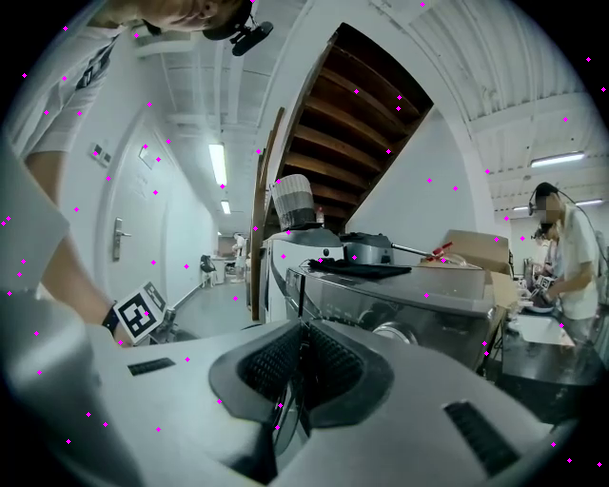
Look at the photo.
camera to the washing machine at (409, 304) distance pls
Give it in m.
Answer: 0.15
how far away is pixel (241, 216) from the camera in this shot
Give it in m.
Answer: 4.35
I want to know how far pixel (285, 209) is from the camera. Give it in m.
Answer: 1.14
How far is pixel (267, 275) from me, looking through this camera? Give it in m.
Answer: 1.09
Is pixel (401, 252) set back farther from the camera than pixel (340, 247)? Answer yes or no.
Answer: yes
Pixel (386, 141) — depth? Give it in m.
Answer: 1.30
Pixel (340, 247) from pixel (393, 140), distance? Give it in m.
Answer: 1.52
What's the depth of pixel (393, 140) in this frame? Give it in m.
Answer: 1.31
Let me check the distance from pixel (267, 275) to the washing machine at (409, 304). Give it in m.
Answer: 1.05
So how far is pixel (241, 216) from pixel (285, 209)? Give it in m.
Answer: 3.76
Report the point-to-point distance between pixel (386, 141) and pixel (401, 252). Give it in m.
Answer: 1.27
